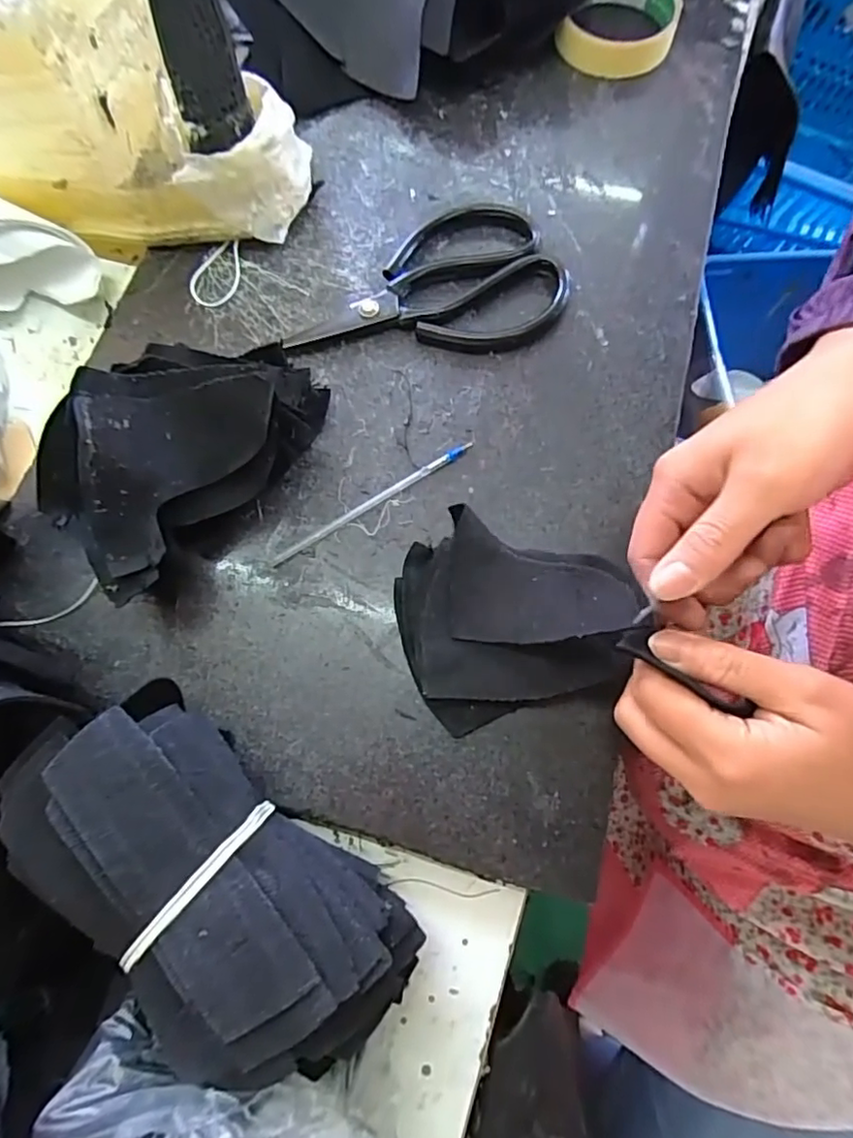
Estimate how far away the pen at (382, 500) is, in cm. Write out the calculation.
Edges: (271, 565), (472, 443)
True span across the view ≈ 12.7 cm
Span in pixels = √((472 − 271)² + (565 − 443)²) = 235 px
Focal length ≈ 590 px
Depth = focal length × true span / span in pixels = 590 × 12.7 / 235 = 31.9 cm
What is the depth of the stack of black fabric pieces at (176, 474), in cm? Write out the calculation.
Edges: (61, 526), (279, 346)
True span across the view ≈ 14.0 cm
Span in pixels = √((279 − 61)² + (526 − 346)²) = 283 px
Depth = focal length × true span / span in pixels = 590 × 14.0 / 283 = 29.2 cm
